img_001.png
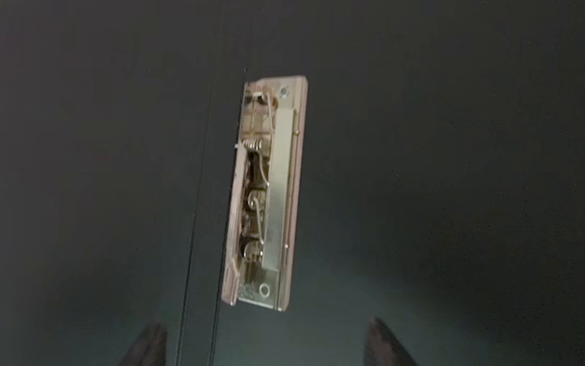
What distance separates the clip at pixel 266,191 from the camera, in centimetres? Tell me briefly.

It's roughly 17.2 centimeters from the lens.

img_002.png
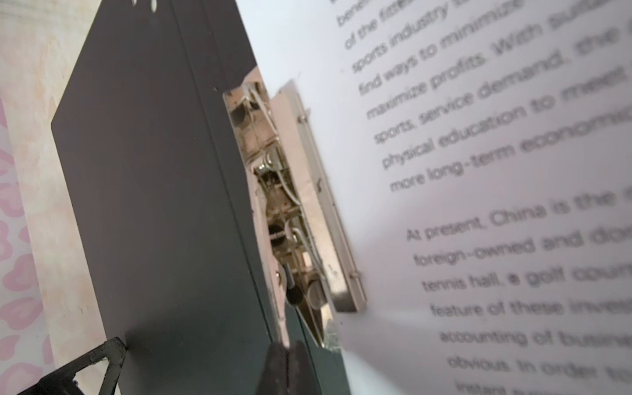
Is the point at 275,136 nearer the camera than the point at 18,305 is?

yes

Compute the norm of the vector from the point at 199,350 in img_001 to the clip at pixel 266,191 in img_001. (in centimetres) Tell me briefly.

roughly 7.9 centimeters

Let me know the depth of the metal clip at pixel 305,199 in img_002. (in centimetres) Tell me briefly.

Around 9.7 centimeters.

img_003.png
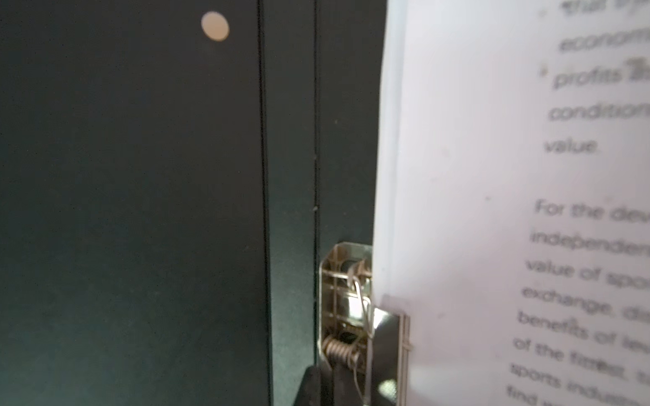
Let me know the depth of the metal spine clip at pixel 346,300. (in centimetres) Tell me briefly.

9.1 centimeters or so.

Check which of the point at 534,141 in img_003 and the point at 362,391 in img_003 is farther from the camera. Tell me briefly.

Looks like the point at 362,391 in img_003.

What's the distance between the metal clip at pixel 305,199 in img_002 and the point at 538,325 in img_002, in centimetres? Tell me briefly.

Roughly 6.5 centimeters in a straight line.

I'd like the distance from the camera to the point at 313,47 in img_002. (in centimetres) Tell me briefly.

Close to 9.1 centimeters.

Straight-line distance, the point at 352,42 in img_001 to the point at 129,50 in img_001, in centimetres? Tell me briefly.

Around 14.4 centimeters, point to point.

